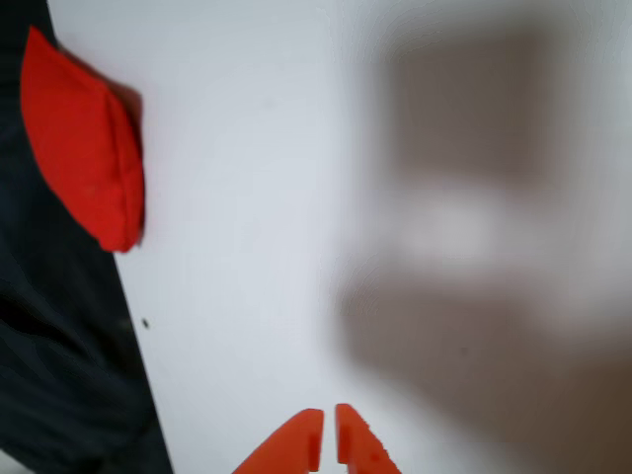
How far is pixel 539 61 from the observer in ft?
0.270

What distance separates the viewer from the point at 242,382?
20.1 centimetres

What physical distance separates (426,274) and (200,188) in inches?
4.23

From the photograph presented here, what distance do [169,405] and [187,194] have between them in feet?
0.612

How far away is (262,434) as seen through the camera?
0.209m

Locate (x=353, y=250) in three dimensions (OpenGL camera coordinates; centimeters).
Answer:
(1.5, -0.3, -12.9)

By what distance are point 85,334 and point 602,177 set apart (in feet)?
1.581

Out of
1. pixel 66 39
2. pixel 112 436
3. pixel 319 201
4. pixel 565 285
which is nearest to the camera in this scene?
pixel 565 285

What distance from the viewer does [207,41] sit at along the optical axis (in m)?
0.130

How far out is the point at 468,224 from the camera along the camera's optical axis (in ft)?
0.340

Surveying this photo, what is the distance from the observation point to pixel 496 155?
94 millimetres

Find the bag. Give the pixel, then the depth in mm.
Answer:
(84, 138), 170 mm

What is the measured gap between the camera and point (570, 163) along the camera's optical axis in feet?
0.282

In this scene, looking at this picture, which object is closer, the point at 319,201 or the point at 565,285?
the point at 565,285

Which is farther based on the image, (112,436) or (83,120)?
(112,436)

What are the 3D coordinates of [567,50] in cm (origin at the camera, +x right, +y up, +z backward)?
(5.9, 4.5, -7.9)

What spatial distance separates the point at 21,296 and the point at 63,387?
0.142 meters

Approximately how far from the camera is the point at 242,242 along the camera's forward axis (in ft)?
0.521
